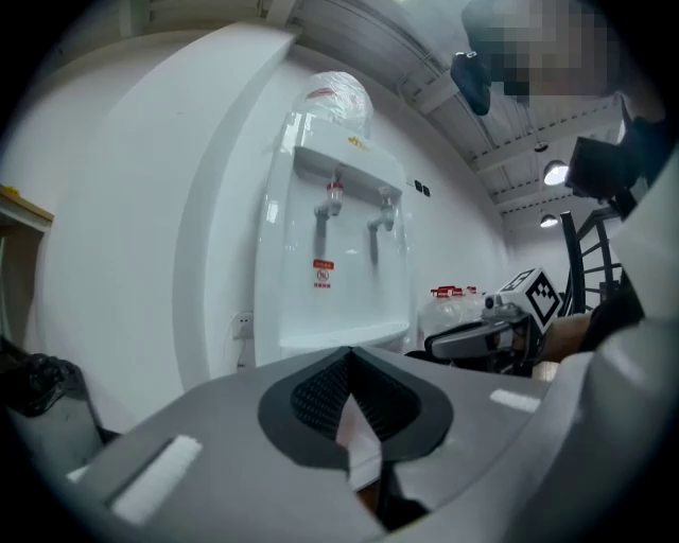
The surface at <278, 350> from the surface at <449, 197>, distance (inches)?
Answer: 81.9
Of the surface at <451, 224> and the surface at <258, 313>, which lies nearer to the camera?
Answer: surface at <258, 313>
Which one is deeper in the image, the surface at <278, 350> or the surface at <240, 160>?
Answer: surface at <240, 160>
